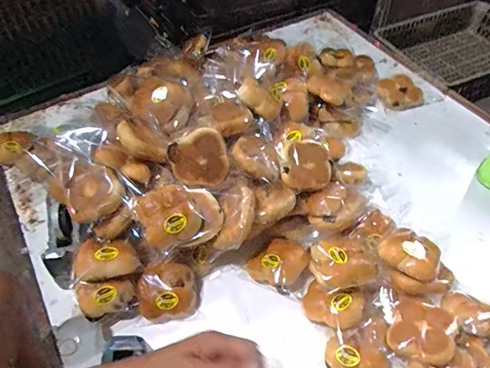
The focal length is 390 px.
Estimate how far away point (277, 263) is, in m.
0.756
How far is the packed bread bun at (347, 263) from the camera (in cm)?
74.5
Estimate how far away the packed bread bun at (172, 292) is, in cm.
76.1
